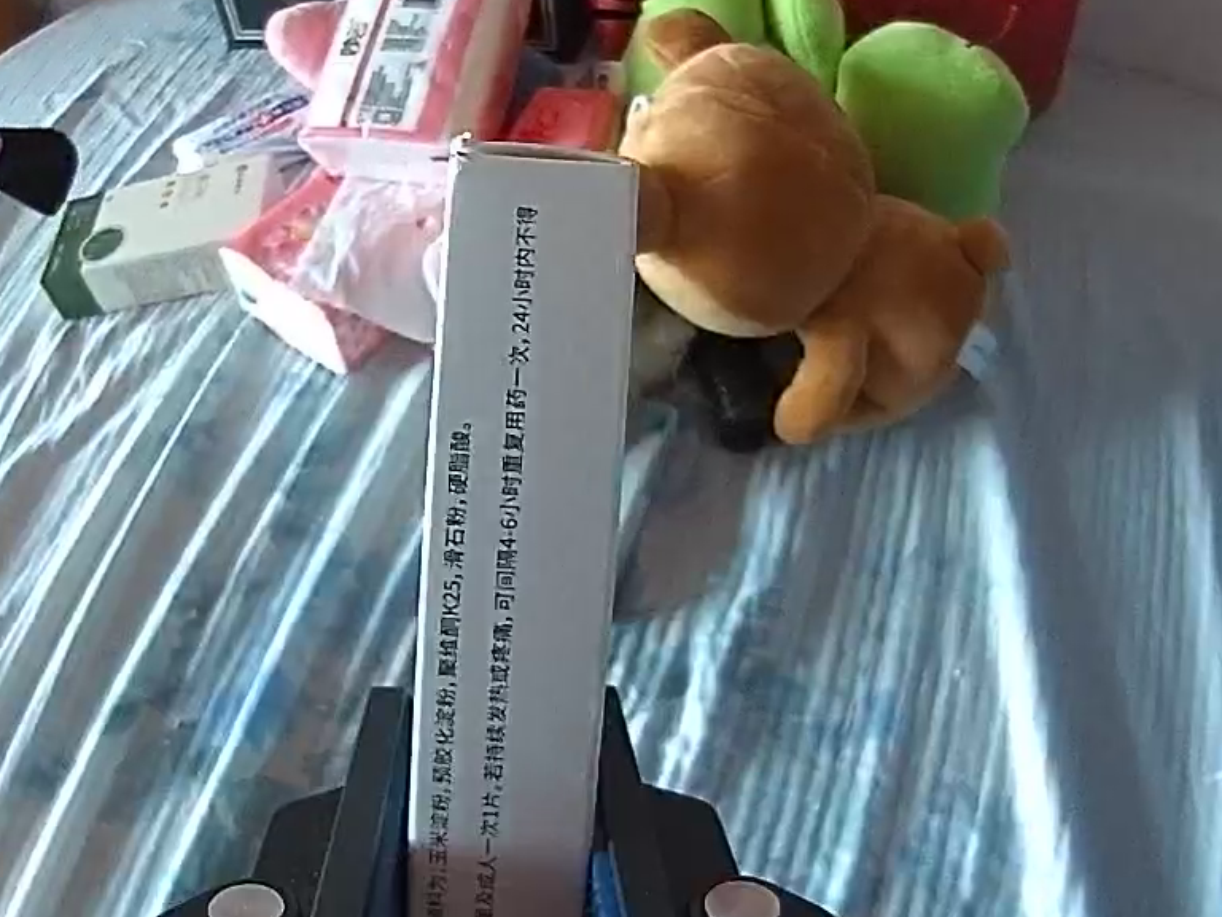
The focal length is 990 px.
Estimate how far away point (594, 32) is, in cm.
58.2
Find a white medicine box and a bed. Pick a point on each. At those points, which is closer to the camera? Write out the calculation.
White medicine box: pixel (514, 522), depth ≈ 8.9 cm
Bed: pixel (912, 586), depth ≈ 37.4 cm
Compare the depths: 8.9 < 37.4
Closer to the camera: white medicine box
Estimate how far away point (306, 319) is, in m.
0.474
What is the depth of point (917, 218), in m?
0.379
